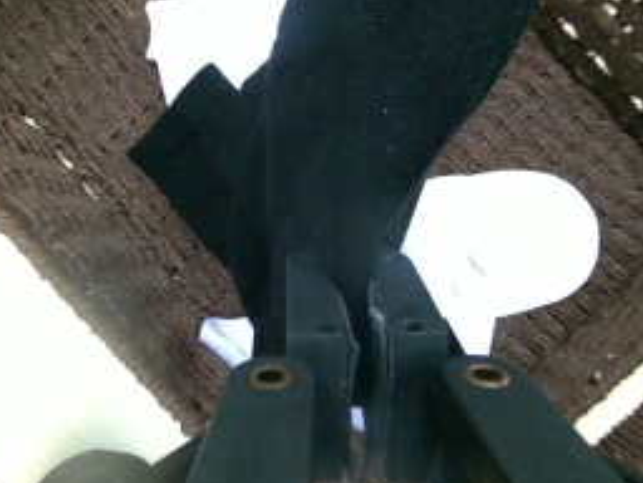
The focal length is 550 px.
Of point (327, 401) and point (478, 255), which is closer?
point (327, 401)

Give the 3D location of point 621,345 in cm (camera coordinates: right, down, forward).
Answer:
(14.2, 4.9, 26.3)

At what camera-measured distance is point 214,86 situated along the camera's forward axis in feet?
0.948

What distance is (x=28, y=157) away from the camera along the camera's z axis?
10.12 inches

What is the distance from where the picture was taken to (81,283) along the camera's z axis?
0.205 metres

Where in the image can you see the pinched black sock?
(380, 106)

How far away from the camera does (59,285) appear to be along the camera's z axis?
0.641 ft

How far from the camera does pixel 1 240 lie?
316 mm

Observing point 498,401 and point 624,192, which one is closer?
point 498,401

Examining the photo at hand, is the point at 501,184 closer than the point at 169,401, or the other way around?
the point at 169,401

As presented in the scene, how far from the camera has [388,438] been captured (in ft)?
0.268

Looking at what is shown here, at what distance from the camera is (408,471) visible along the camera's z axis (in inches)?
3.26

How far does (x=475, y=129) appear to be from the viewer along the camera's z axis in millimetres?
308

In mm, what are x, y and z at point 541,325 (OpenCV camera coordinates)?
(123, 48, 311)

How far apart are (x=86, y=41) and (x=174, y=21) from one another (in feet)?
0.176

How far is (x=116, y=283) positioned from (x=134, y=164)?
0.313 feet

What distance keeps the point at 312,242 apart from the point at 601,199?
25.2 centimetres

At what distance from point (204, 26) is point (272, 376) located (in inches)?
10.37

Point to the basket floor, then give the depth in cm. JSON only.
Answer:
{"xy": [91, 119], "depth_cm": 30.4}
